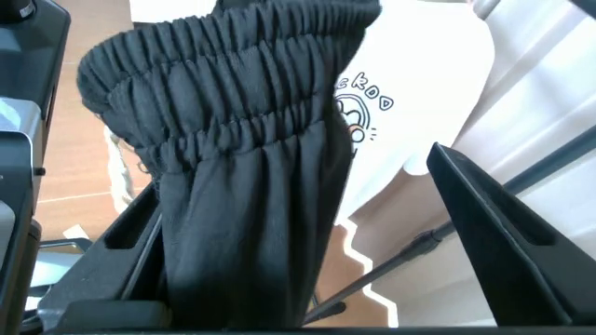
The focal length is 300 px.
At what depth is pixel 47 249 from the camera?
0.841m

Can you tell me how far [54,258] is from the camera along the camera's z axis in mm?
828
